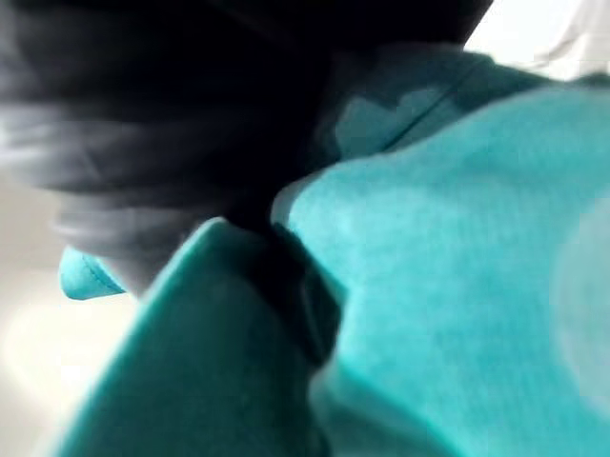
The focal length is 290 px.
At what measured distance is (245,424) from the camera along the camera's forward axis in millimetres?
45

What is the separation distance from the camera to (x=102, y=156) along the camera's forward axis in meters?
0.08

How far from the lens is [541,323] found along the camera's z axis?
37 mm

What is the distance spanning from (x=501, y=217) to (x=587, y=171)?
0.041ft

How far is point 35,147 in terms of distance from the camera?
8.9 cm

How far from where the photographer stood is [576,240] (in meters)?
0.04

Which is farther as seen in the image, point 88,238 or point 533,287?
point 88,238

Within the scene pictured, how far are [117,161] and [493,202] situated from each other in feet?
0.29

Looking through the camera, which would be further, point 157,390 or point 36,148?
point 36,148

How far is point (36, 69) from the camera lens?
0.07 m

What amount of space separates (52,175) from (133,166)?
39mm

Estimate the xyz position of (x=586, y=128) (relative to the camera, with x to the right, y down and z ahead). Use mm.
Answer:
(40, -16, 39)

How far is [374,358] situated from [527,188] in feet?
0.11

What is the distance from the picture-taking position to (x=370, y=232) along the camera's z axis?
0.159 feet

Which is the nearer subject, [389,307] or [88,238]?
[389,307]

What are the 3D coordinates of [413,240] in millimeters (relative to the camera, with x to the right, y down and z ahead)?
(18, 0, 45)

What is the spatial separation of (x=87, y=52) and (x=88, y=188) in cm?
3.5

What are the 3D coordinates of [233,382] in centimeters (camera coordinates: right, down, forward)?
(-1.0, 2.3, 4.6)

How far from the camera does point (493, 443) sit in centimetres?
3.9

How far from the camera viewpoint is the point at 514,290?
0.04 meters

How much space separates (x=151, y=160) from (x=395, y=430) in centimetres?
8.2
